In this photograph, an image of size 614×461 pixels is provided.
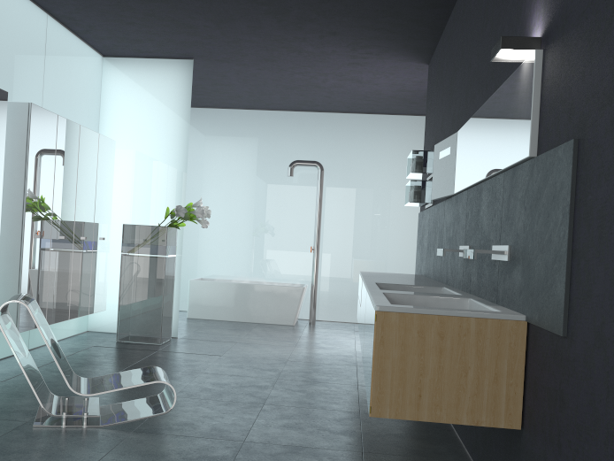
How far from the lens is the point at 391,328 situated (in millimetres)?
3936

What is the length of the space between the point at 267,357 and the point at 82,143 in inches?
130

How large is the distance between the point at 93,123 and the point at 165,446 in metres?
6.34

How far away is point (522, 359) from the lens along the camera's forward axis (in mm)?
3899

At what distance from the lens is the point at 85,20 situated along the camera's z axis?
29.2ft

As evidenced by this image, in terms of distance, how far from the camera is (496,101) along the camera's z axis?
4.97 meters

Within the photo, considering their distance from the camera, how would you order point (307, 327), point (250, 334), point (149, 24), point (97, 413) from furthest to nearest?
point (307, 327) > point (250, 334) > point (149, 24) > point (97, 413)

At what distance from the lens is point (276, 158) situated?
14.3 m

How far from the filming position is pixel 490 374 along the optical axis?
3.91m

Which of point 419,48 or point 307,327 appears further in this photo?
point 307,327

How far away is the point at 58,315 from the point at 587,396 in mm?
6583

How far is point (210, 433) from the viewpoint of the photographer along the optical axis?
5.47m

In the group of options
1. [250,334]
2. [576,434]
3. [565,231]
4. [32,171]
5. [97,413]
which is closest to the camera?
[576,434]

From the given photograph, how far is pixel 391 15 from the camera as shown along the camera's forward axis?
825cm

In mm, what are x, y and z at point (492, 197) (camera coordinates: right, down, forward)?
(1158, -204, 5024)

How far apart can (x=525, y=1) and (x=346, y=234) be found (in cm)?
986

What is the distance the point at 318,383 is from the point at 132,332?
303cm

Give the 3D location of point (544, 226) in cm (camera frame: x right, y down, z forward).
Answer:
(107, -2, 365)

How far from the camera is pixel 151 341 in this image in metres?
9.70

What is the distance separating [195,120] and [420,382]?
1117cm

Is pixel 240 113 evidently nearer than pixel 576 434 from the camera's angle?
No

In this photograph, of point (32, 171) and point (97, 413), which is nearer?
point (97, 413)

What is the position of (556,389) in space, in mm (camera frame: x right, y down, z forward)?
(1038, 665, 3346)
